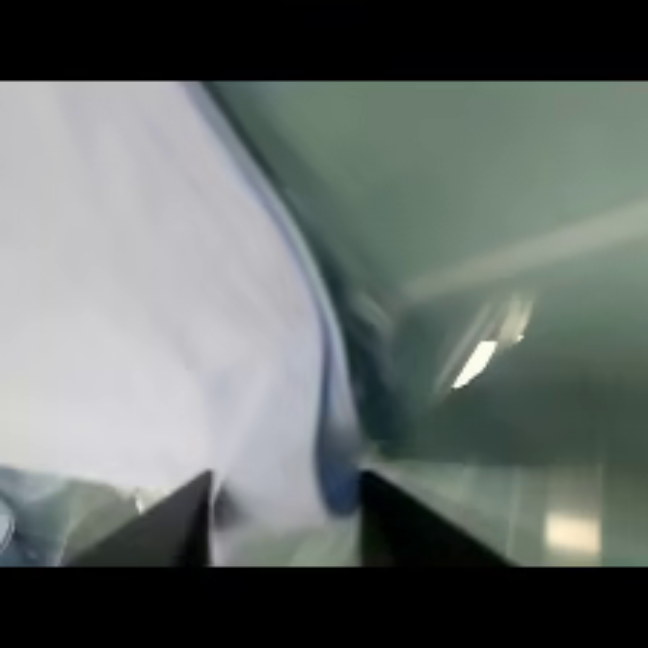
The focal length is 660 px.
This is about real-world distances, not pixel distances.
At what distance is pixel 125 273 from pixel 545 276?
0.387 feet

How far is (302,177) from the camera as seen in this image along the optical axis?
131mm

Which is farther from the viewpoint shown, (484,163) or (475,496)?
(475,496)

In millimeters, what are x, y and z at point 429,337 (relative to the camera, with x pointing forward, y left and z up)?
(141, -31, 5)

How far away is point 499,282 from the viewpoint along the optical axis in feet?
0.398

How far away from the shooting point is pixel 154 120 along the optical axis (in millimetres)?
142

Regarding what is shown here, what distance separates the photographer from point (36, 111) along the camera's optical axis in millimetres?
162

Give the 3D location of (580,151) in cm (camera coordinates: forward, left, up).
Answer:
(9.8, -4.4, 3.1)

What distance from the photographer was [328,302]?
151mm

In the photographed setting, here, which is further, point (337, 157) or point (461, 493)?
point (461, 493)

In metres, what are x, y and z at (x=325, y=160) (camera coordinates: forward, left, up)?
(0.125, -0.008, 0.038)

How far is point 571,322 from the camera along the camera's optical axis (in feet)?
0.389

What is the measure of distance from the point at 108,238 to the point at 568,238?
4.77 inches

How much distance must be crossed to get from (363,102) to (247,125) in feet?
0.089

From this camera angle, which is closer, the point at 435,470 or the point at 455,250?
the point at 455,250

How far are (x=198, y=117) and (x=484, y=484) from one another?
10.8 cm

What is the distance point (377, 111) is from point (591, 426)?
74 millimetres

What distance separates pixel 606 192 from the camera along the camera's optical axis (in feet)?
0.328

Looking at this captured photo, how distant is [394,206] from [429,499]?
0.296 feet

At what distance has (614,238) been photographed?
0.104 metres

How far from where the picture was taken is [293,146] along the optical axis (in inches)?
5.01
